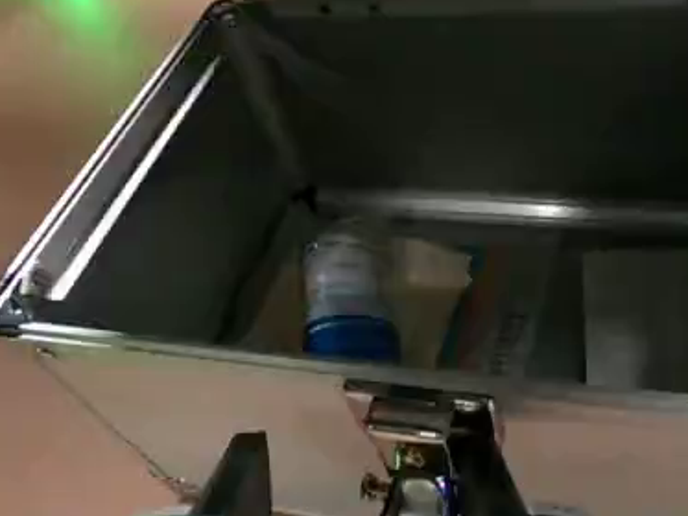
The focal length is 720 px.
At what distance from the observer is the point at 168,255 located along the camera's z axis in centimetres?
26.0

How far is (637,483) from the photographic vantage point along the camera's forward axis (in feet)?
0.515

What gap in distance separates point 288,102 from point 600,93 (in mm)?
132

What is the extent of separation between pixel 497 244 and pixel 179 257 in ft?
0.446

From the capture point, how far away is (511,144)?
0.958 ft

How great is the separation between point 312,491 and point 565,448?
3.87 inches

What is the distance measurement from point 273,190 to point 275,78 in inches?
2.21

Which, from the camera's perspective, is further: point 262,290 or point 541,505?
point 262,290

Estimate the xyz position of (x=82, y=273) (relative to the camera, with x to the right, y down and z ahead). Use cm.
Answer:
(-7.6, 0.4, 21.8)

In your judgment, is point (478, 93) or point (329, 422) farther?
point (478, 93)

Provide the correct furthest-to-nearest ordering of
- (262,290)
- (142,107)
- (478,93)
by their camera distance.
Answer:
(262,290) → (478,93) → (142,107)

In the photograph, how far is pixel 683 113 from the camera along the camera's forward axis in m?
0.255

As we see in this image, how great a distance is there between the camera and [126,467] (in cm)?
30.1

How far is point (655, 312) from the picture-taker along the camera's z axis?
0.273 meters

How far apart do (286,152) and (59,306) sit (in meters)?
0.149

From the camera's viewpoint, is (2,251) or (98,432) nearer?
(98,432)

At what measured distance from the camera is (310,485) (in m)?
0.223

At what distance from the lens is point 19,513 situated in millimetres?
301

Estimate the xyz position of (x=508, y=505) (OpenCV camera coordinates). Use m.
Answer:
(0.027, 0.040, 0.117)

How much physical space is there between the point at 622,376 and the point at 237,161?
174mm

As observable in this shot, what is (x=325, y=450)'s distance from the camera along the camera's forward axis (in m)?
0.195

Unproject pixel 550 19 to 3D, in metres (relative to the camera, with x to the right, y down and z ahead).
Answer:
(0.073, -0.084, 0.241)

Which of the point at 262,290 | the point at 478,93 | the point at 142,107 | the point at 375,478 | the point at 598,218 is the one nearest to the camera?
the point at 375,478
